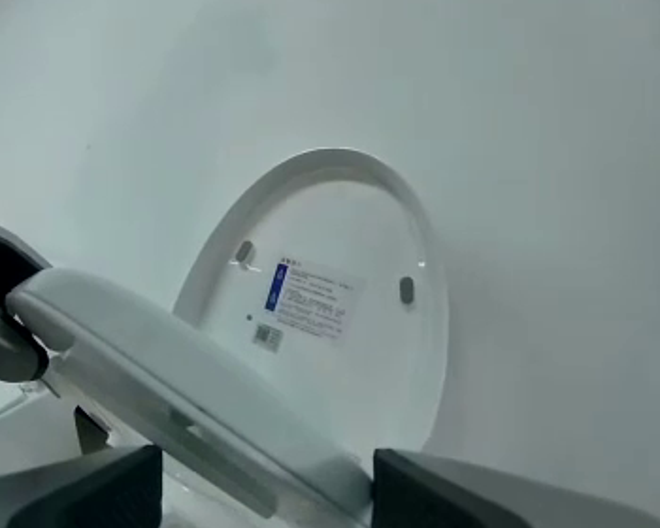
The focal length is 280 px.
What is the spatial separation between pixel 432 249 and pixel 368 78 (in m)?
0.319

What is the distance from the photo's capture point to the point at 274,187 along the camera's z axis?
454 millimetres

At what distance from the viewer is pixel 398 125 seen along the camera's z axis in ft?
1.553

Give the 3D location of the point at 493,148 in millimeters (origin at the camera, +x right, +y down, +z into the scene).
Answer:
(271, -193, 453)

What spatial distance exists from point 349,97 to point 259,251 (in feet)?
1.023

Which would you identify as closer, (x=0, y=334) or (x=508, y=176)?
(x=0, y=334)

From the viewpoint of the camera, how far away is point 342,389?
0.416 m

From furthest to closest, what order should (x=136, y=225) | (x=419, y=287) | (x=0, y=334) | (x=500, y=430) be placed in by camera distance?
(x=136, y=225) > (x=500, y=430) > (x=419, y=287) > (x=0, y=334)

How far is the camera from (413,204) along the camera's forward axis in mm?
404

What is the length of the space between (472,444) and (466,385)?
5.04 inches

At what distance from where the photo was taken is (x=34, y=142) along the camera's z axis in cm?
64.3

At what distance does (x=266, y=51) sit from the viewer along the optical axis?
49.6 cm

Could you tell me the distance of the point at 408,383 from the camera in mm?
388

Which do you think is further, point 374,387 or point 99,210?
point 99,210

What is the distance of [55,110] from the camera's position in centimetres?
61.8

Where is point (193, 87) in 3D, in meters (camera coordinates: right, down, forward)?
(-0.271, -0.393, 0.531)

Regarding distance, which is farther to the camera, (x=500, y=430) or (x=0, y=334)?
(x=500, y=430)

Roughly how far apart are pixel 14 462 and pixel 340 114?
44.93 inches

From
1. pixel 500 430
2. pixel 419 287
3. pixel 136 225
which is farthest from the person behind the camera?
pixel 136 225

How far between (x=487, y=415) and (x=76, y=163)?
118.9 centimetres

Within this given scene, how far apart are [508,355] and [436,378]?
243 millimetres

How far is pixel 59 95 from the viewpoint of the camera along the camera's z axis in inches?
24.11

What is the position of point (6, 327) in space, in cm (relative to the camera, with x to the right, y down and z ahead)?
(-14.8, 2.3, 7.7)
